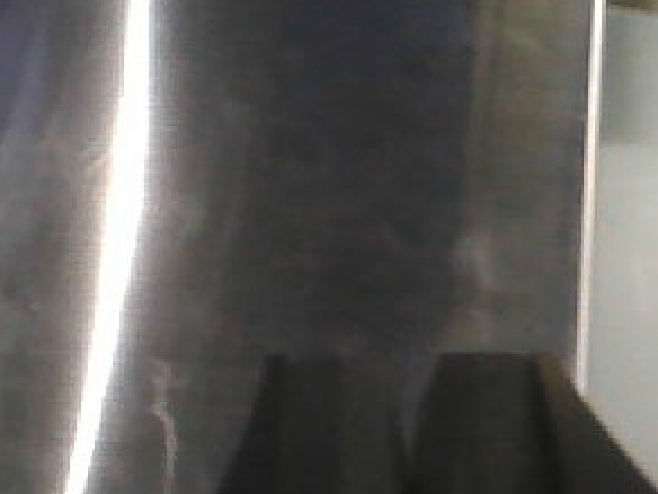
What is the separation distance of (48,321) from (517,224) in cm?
10.7

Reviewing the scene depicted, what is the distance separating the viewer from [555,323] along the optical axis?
25.8cm

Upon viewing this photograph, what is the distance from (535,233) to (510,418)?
0.537ft

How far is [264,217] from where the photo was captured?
257 mm

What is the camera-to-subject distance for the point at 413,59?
0.267 metres

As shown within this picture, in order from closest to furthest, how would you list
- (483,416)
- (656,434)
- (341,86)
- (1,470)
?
(483,416) < (1,470) < (341,86) < (656,434)

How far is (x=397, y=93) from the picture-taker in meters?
0.265

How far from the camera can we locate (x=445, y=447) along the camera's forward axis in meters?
0.100

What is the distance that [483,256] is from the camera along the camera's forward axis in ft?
0.846

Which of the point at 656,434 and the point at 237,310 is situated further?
the point at 656,434

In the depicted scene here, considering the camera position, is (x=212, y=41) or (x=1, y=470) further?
(x=212, y=41)

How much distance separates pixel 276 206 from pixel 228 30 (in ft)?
0.157

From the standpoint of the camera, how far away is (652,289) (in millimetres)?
1045

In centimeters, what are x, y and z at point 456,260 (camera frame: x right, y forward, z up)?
(2.9, 25.6, -0.3)

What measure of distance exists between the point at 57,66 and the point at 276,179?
61 millimetres

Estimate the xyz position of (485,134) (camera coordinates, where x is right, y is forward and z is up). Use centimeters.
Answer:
(3.7, 26.5, 2.7)

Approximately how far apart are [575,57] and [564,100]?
0.038ft

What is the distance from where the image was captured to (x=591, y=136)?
26.9 cm

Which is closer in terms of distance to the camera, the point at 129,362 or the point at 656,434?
the point at 129,362

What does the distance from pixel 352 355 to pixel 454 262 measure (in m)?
0.031

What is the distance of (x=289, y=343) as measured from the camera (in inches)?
9.80

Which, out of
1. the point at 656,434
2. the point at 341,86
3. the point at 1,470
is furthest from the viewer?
the point at 656,434

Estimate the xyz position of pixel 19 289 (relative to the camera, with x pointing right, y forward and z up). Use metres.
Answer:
(-0.068, 0.256, -0.009)
